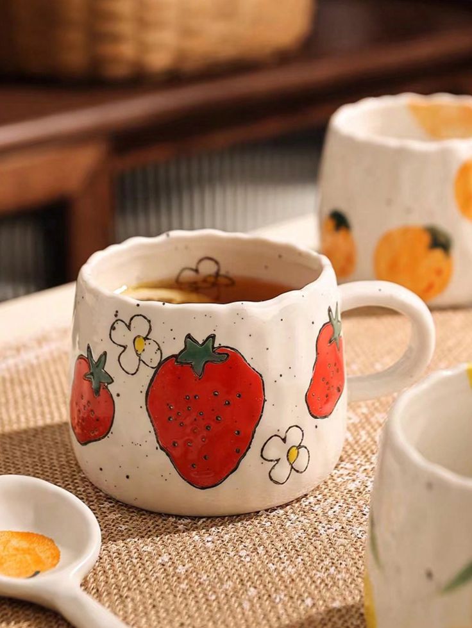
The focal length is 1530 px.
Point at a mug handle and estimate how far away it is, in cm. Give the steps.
Position in the image: (413, 349)
Opposite edges: (388, 281), (394, 391)
Apparent size = √((394 − 388)² + (391 − 281)²) = 110 px
Real size ≈ 3.9 cm
Distance from the camera = focal length × real size ÷ apparent size = 1530 × 3.9 ÷ 110 = 54.2 cm
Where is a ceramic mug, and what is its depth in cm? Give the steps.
Position in the image: (219, 373)
Opposite edges: (70, 404), (431, 330)
Apparent size = √((431 − 70)² + (404 − 330)²) = 369 px
Real size ≈ 12.3 cm
Distance from the camera = focal length × real size ÷ apparent size = 1530 × 12.3 ÷ 369 = 51.0 cm
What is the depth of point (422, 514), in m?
0.415
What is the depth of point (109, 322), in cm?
51.0
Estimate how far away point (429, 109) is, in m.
0.742
